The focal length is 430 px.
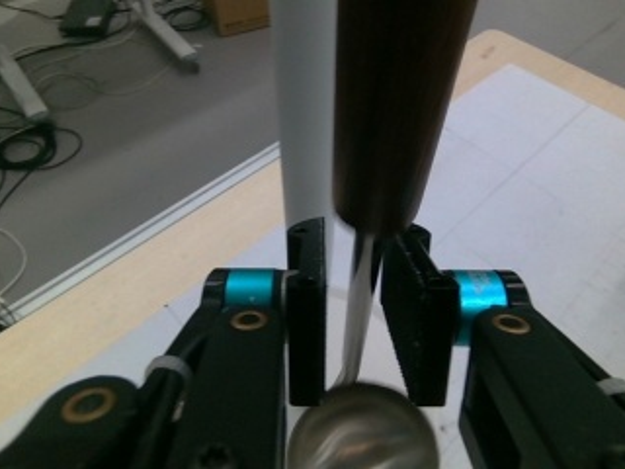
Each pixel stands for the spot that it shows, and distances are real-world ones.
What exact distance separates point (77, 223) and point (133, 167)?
260mm

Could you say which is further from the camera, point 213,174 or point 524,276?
point 213,174

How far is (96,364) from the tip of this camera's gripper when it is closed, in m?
0.34

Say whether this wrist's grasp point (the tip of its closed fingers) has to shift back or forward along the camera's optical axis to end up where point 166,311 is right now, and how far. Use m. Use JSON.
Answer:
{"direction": "forward", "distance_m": 0.284}

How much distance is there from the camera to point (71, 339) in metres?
0.40

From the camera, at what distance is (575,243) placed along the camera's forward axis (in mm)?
452

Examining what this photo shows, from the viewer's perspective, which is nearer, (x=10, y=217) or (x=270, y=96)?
(x=10, y=217)

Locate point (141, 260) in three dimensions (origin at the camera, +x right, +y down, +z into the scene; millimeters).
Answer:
(-181, 28, 450)

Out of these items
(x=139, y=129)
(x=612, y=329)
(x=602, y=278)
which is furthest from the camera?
(x=139, y=129)

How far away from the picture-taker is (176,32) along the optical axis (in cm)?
187.1

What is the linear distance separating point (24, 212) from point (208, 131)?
2.068 ft

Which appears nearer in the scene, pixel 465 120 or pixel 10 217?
pixel 465 120

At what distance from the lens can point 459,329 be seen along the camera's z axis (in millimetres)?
81

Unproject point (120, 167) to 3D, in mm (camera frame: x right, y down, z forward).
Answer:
(-639, -224, 1408)

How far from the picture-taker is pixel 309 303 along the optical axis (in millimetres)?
81

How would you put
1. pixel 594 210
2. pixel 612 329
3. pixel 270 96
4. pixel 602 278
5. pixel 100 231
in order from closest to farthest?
pixel 612 329 < pixel 602 278 < pixel 594 210 < pixel 100 231 < pixel 270 96

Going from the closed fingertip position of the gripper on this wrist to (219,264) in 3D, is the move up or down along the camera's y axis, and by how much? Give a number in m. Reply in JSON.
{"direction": "down", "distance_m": 0.024}

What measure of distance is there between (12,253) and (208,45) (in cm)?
113.1

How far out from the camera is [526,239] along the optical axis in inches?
17.81

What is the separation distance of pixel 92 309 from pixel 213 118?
1253mm

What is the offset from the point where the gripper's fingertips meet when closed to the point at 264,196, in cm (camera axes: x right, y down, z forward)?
(-6.6, -5.2, 38.0)

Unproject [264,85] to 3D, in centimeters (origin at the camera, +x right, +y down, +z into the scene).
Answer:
(-18.8, -59.1, 167.4)

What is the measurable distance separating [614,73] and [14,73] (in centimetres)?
235.3

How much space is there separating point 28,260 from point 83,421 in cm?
139.3

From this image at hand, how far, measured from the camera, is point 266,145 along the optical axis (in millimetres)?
1474

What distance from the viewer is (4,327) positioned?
107.2 cm

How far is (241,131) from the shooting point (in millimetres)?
1519
